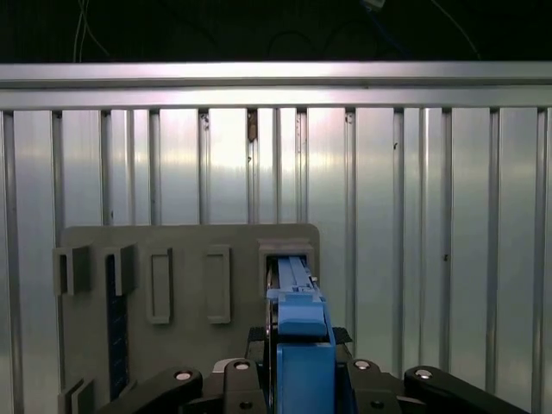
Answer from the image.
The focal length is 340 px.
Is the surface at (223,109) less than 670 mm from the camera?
Yes.

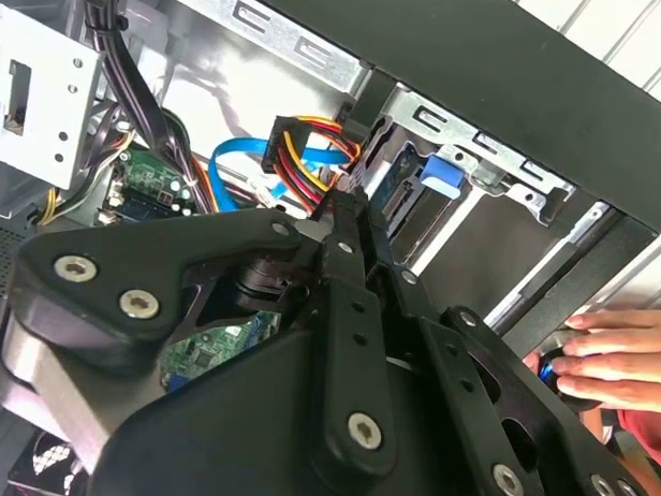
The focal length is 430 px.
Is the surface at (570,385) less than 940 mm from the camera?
Yes.

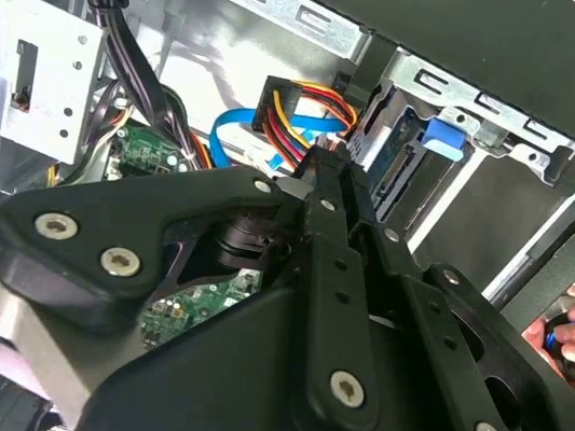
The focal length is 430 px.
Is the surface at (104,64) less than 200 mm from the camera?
No.

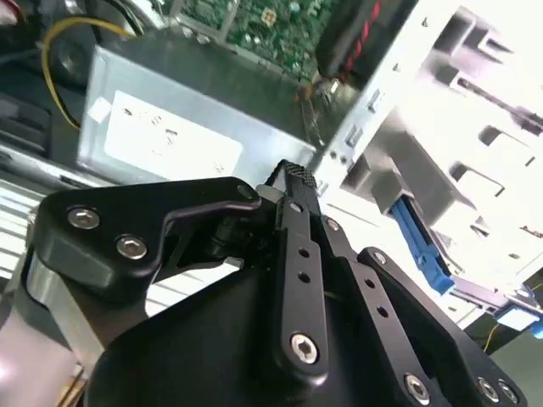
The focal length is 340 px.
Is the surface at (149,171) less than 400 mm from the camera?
Yes.

